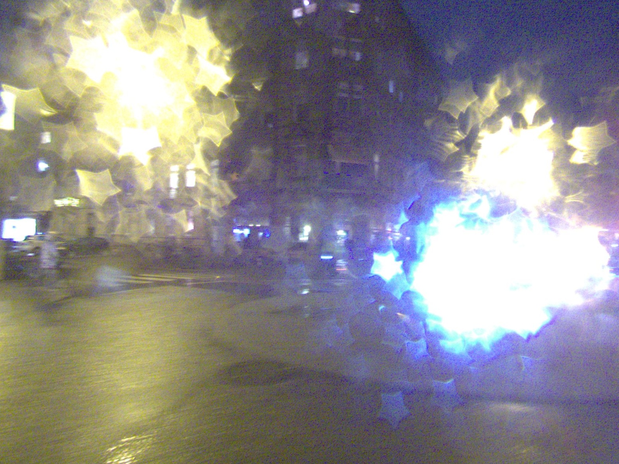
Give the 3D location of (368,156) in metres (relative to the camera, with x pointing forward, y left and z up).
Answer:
(25.18, -3.85, 4.72)

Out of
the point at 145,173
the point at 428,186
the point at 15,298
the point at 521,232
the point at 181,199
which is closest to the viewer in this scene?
the point at 15,298

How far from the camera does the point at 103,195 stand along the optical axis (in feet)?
120

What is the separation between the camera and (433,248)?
2459 centimetres

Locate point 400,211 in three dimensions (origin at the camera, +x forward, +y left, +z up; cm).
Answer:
(3141, -745, 161)

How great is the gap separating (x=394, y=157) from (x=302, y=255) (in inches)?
454

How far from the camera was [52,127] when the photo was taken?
594 inches

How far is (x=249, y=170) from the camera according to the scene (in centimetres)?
2720

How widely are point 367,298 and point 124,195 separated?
1265 inches

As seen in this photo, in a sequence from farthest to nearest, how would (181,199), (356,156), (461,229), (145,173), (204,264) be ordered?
(461,229) > (145,173) > (181,199) > (356,156) > (204,264)

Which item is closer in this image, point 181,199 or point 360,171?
point 360,171

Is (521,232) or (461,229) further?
(461,229)

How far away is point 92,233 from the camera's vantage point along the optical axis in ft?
127

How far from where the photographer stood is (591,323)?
667 centimetres

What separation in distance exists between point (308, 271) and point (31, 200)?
40579 mm

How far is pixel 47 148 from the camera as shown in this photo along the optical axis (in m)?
42.3

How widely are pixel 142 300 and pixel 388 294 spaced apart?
19.0 ft

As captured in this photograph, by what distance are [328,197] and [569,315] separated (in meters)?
17.7

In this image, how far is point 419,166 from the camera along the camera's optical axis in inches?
1397

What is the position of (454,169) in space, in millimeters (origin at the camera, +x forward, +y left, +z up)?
(51444, -19542, 8033)

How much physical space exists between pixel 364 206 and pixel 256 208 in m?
7.55

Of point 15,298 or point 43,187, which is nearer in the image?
point 15,298

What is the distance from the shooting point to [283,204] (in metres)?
25.6
